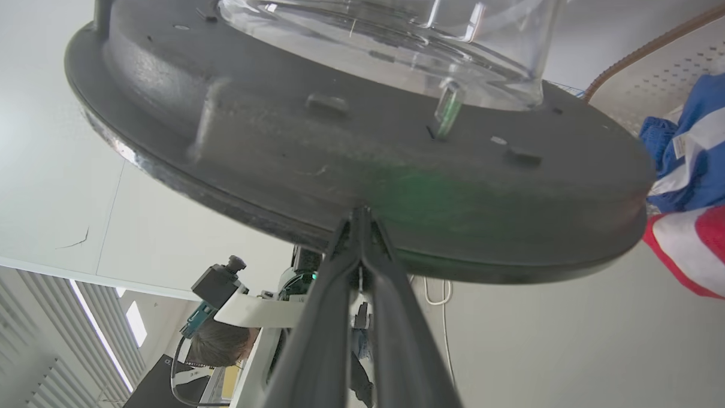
For this image, determine the depth of the point at <583, 294>. (in millimeters) A rough figure will do. Say it as you would aloud. Answer: Five hundred thirty-four millimetres
Find how much deeper the point at <159, 248> is than the point at <628, 357> in this image. (in millimeters) A rough figure will do. Say it as you would aloud. Answer: Six hundred forty-six millimetres
Which sits in front relative to the camera, the point at <618, 45> or the point at <76, 307>? Answer: The point at <618, 45>
I want the one farther from the camera, the point at <521, 302> or the point at <39, 201>. Answer: The point at <39, 201>
What is the true 3D distance from the point at <159, 248> to the point at <521, 302> in millimeters? A rough figure will do. Say it as you would aloud. Answer: One thousand two hundred ten millimetres
Give the 3D distance separating the point at <583, 294> and the point at <618, 45>. (in millimeters) A rough figure will do. Say it as you would aloud. Answer: Four hundred twenty millimetres
